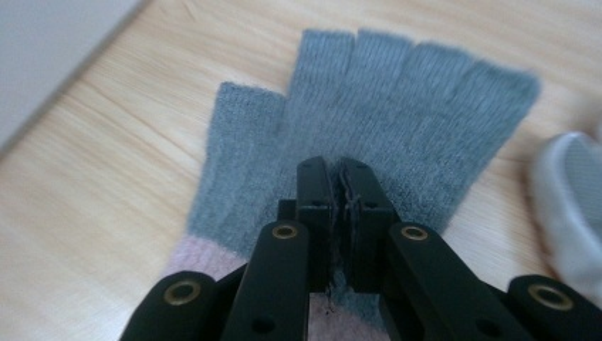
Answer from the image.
| deeper object, the spot at pixel [148, 134] vs the spot at pixel [118, 313] | the spot at pixel [148, 134] |
| Euclidean the spot at pixel [118, 313]–the grey knit glove near [369, 121] | 12.0 cm |
| larger camera distance the grey knit glove near [369, 121] or the spot at pixel [582, 80] | the spot at pixel [582, 80] |
| the spot at pixel [53, 323] vs the spot at pixel [131, 74] closest | the spot at pixel [53, 323] |
